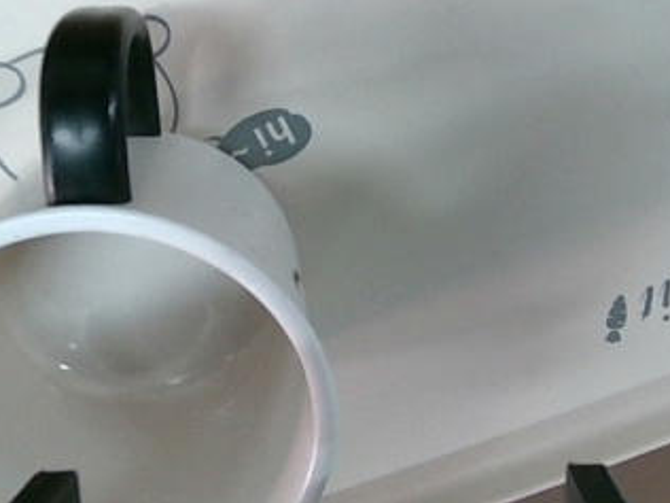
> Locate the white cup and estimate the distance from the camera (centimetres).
column 87, row 376, 25.1 cm
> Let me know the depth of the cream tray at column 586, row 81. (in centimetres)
about 23.9 cm
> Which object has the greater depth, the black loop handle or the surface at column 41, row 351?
the surface at column 41, row 351
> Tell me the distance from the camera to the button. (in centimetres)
This image doesn't seem to have a button in it.
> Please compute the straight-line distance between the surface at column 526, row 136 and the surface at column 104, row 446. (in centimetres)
about 14.8 cm
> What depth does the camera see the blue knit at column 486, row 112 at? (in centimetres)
I can't spot any blue knit.
